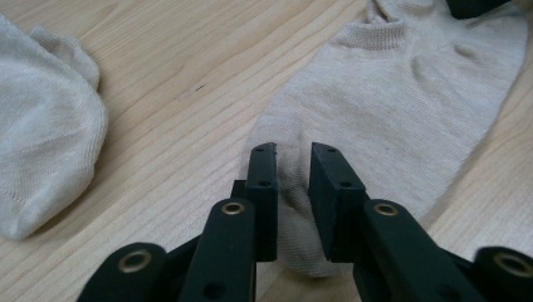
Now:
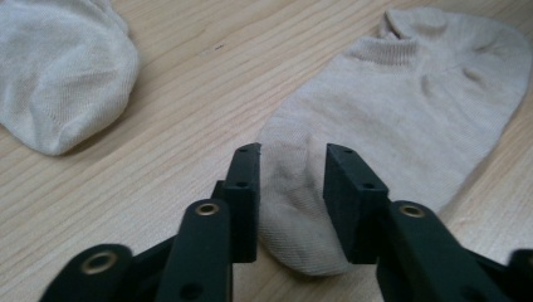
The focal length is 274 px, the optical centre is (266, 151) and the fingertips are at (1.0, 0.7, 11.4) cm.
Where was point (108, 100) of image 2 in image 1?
[75, 165]
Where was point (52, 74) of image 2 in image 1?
[8, 145]
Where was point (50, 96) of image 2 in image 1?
[8, 171]
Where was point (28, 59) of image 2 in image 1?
out of view
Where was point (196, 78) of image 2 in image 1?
[174, 130]
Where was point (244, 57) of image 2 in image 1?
[228, 99]
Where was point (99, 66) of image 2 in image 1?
[63, 128]
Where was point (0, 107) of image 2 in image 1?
out of view
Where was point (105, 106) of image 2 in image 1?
[73, 173]
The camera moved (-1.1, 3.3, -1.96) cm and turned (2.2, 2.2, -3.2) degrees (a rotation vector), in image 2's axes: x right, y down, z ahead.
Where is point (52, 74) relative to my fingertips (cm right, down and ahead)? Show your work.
In image 1: (8, 145)
Lens distortion: small
Corrected for the turn = (8, 145) rotated by (-2.2, -2.2, 3.2) degrees = (-12, 140)
Parallax in y = 140 - 74 = 66 px
Pixels from centre = 140 - 151 = -11 px
Depth = (focal length · move down - pixels from centre · move ahead) / parallax = (274 · 3.3 - (-11) · (-1.96)) / 66 = (904.2 - 21.56) / 66 = 882.64 / 66 = 13.4 cm
Right of the camera = (x - centre x) · depth / focal length = (52 - 266) · 13.4 / 274 = -10.5 cm
Down from the camera = (y - centre y) · depth / focal length = (74 - 151) · 13.4 / 274 = -3.8 cm
Offset = (right, down, depth) - fingertips = (-10.5, -3.8, 13.4) - (1.0, 0.7, 11.4) = (-11.5, -4.5, 2.0) cm
Would the fingertips close on that exact spot? no
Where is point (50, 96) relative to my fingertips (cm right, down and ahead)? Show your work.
In image 1: (8, 171)
Lens distortion: small
Corrected for the turn = (8, 171) rotated by (-2.2, -2.2, 3.2) degrees = (-14, 167)
Parallax in y = 167 - 96 = 71 px
Pixels from centre = 167 - 151 = 16 px
Depth = (focal length · move down - pixels from centre · move ahead) / parallax = (274 · 3.3 - 16 · (-1.96)) / 71 = (904.2 - (-31.36)) / 71 = 935.56 / 71 = 13.2 cm
Right of the camera = (x - centre x) · depth / focal length = (50 - 266) · 13.2 / 274 = -10.4 cm
Down from the camera = (y - centre y) · depth / focal length = (96 - 151) · 13.2 / 274 = -2.6 cm
Offset = (right, down, depth) - fingertips = (-10.4, -2.6, 13.2) - (1.0, 0.7, 11.4) = (-11.4, -3.3, 1.8) cm
Would the fingertips close on that exact spot? no
